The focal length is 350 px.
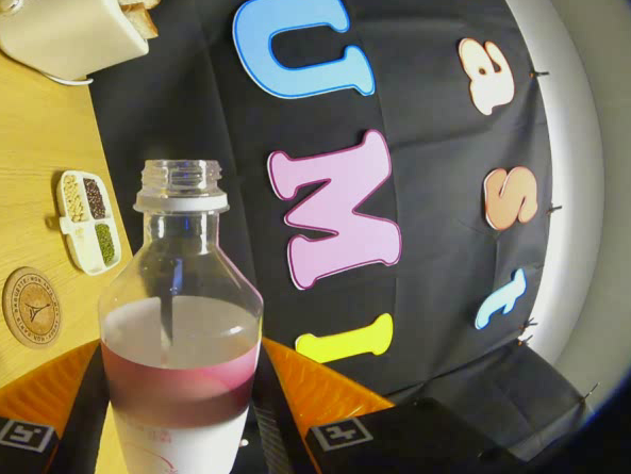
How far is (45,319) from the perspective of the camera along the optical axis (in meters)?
0.219

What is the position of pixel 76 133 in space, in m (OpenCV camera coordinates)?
(-0.353, -0.179, 0.413)

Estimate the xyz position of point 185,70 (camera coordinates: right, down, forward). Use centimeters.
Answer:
(-23.9, -38.4, 59.0)

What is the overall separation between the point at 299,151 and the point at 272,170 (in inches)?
2.90

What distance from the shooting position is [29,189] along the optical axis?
0.256 metres

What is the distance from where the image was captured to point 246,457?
82.3 cm

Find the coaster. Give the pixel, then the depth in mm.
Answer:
[32,307], 206 mm

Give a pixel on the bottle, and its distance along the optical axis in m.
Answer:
(179, 332), 0.096 m

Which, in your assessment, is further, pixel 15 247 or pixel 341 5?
pixel 341 5

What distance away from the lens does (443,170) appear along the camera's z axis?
0.846 meters

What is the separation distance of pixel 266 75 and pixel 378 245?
1.656ft

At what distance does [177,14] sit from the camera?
0.545 meters

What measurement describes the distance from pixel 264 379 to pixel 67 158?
0.439m

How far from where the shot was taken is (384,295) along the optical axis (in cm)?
89.3

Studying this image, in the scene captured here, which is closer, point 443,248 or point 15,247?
point 15,247

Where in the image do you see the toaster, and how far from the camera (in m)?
(70,20), 0.227 m

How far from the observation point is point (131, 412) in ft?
0.330

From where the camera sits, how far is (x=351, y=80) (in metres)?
0.703

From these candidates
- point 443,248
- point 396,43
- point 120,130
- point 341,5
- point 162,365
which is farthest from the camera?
point 443,248

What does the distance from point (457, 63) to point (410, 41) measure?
0.535 ft

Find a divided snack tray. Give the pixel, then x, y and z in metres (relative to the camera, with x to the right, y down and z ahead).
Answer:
(89,221), at (-0.259, -0.017, 0.343)
